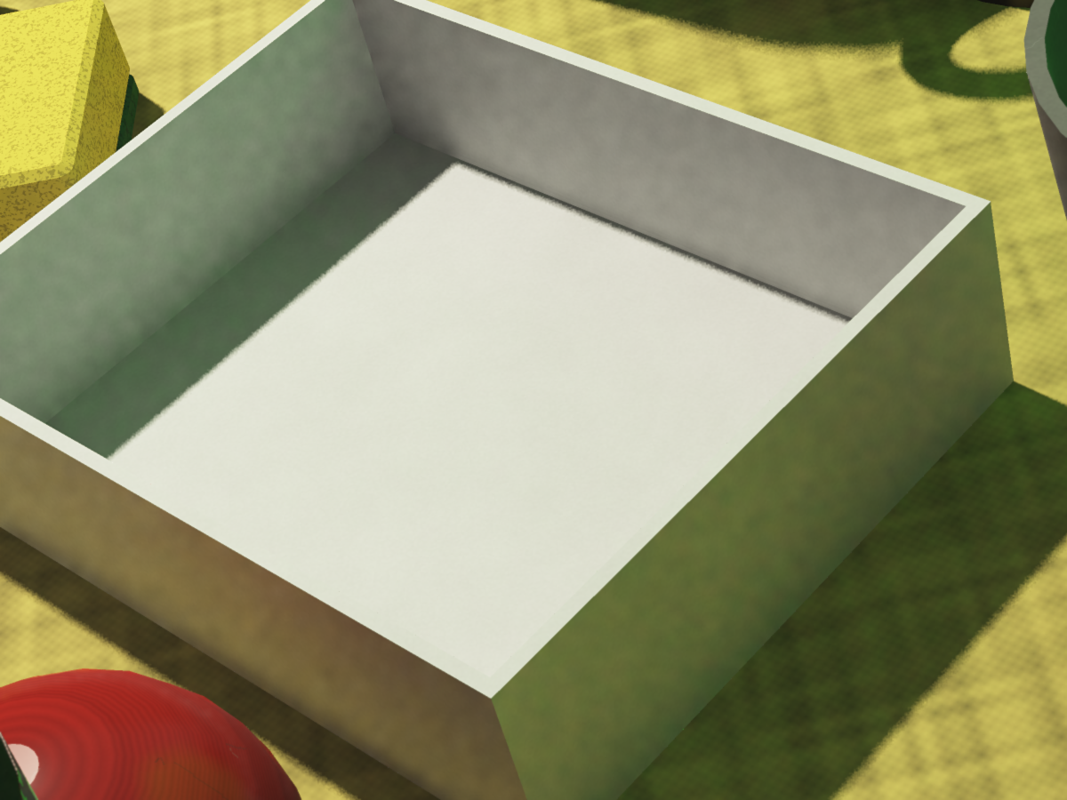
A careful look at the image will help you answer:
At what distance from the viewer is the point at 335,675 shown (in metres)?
0.45

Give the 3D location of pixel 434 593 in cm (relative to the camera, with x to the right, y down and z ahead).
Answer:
(-1.8, 3.6, 48.2)

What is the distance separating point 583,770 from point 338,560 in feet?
0.28

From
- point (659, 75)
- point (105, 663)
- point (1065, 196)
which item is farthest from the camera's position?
point (659, 75)

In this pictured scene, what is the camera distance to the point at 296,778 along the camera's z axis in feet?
1.51

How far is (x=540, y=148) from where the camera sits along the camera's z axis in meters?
0.55

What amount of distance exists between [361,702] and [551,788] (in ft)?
0.13

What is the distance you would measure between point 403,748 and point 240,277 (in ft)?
0.50

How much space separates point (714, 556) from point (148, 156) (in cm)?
16.8

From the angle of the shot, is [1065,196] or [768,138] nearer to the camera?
[1065,196]

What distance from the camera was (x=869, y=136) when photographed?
1.826ft

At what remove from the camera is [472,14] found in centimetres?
62.4

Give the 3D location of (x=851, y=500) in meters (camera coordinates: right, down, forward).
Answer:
(0.057, 0.018, 0.464)

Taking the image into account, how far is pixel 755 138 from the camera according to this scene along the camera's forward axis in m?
0.49

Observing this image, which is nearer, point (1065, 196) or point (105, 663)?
point (1065, 196)

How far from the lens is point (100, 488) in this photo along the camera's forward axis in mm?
468

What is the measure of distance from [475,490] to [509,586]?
2.8cm

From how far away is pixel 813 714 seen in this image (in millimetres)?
445

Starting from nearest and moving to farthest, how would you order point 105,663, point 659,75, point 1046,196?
point 105,663
point 1046,196
point 659,75

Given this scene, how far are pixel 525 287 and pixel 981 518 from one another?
118 millimetres

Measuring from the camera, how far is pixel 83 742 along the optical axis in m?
0.38

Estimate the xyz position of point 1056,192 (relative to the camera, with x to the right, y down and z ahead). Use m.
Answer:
(0.107, -0.042, 0.530)
